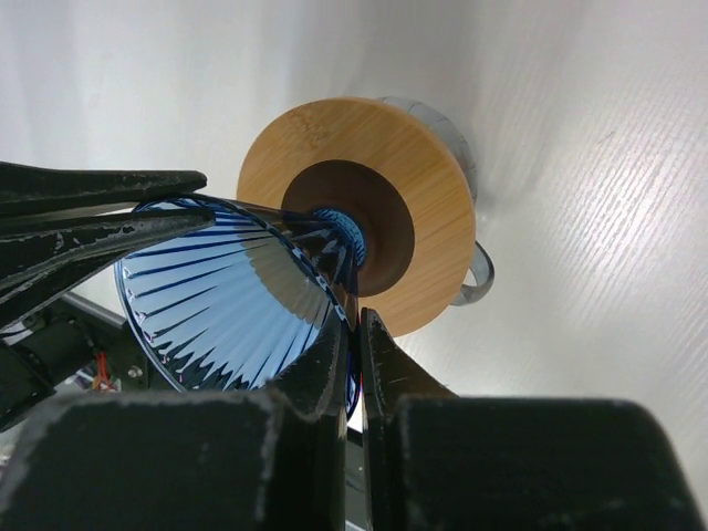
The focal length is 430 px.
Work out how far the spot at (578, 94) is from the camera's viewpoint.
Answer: About 23.6 cm.
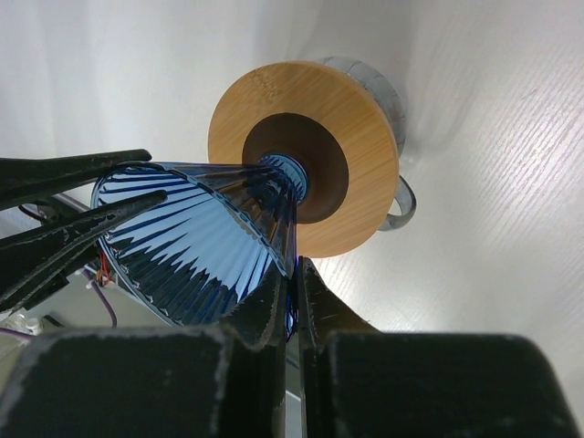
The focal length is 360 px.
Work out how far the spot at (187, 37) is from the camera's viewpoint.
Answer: About 31.6 cm.
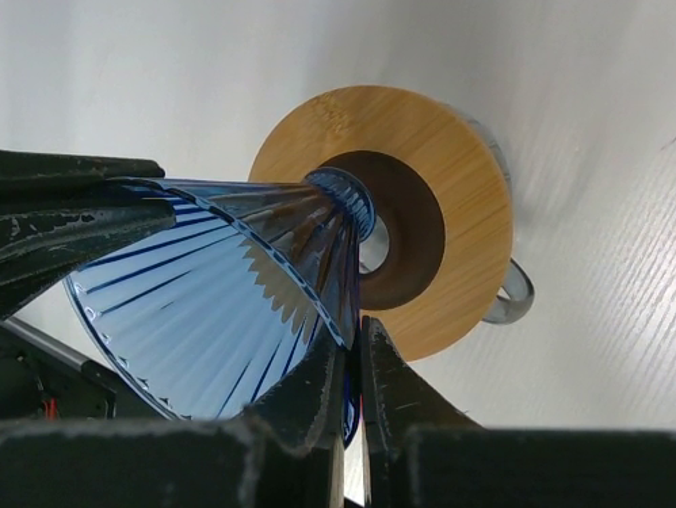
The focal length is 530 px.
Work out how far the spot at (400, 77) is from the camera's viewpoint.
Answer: About 30.7 cm.
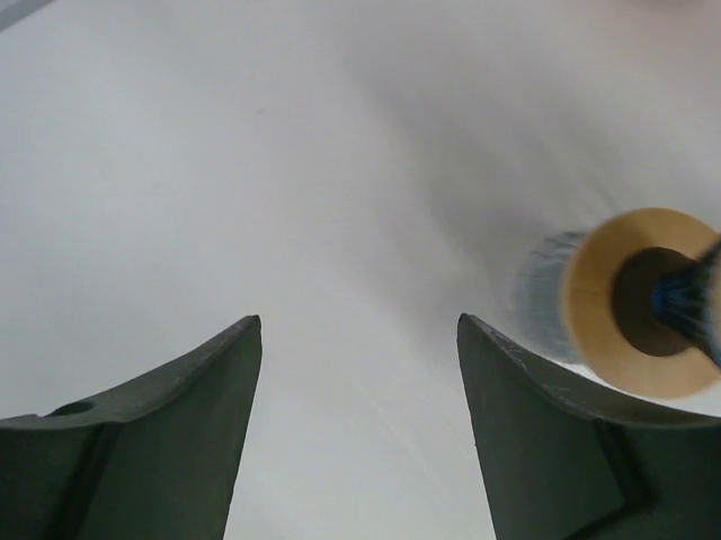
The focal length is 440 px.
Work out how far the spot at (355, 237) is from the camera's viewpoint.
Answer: About 36.7 cm.
